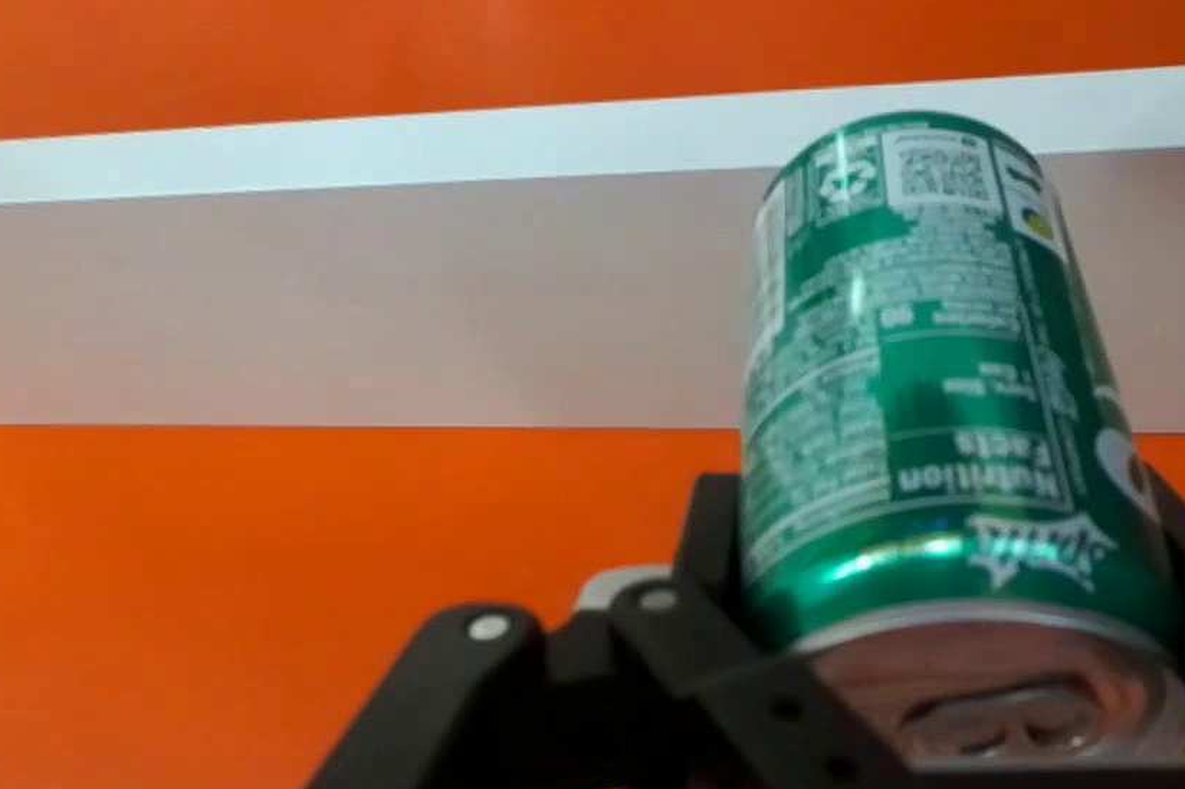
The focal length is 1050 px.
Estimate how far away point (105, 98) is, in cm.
69.5
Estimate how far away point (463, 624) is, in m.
0.118
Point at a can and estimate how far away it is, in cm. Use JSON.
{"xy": [934, 349], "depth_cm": 13.4}
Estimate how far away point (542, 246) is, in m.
0.343
